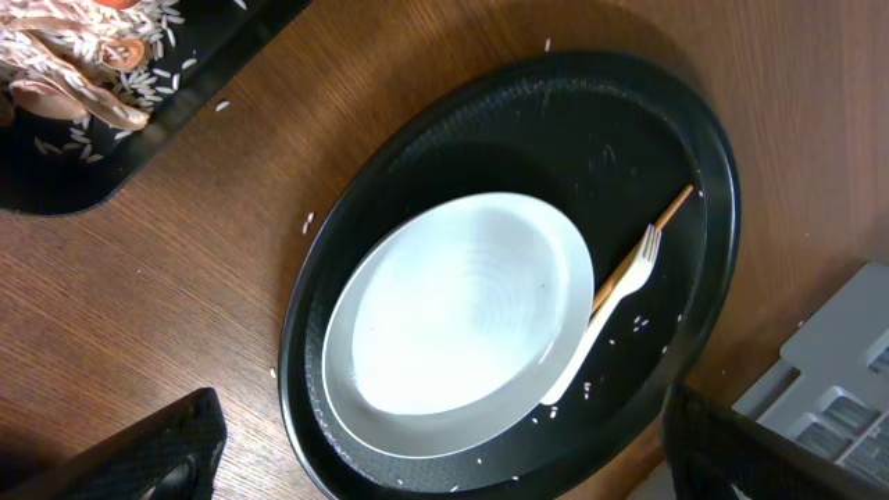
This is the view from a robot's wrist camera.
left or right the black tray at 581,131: Right.
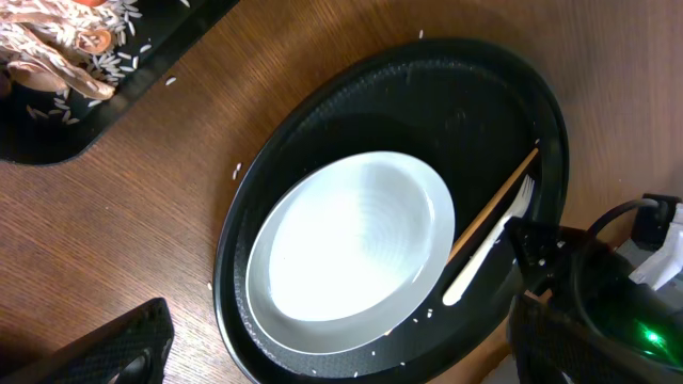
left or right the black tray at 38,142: Left.
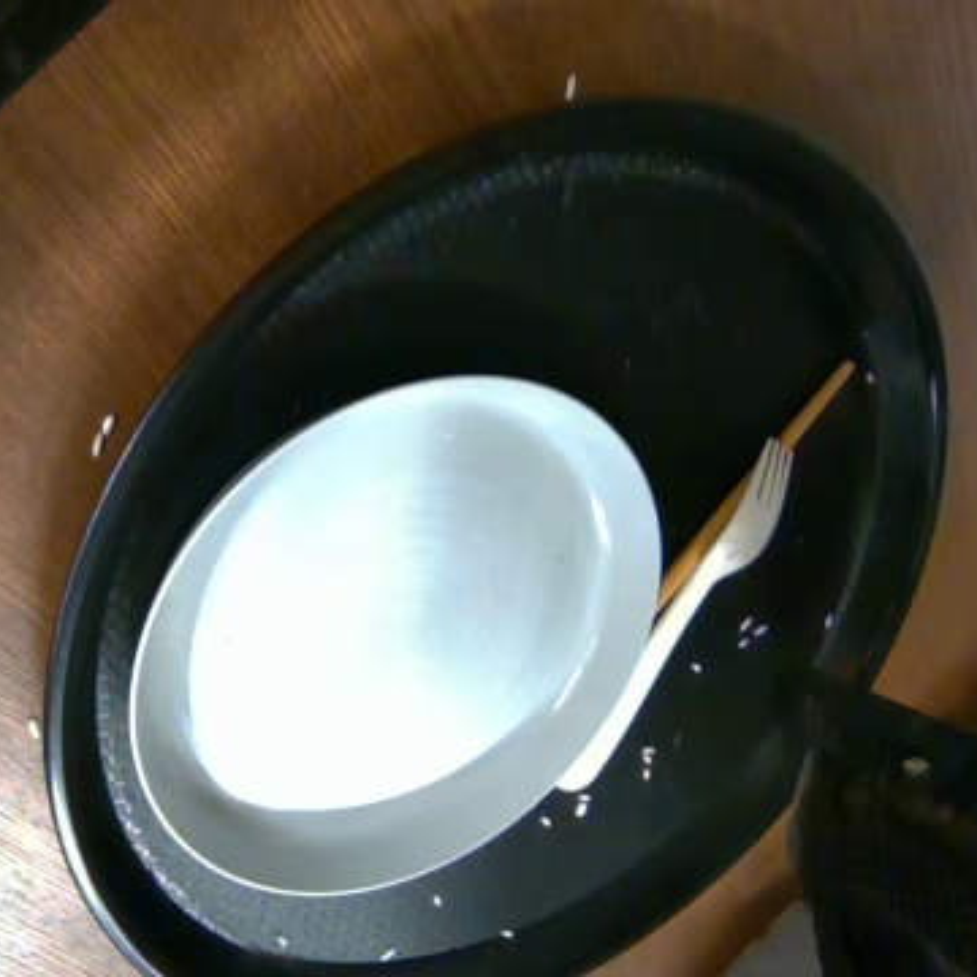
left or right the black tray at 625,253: Right.
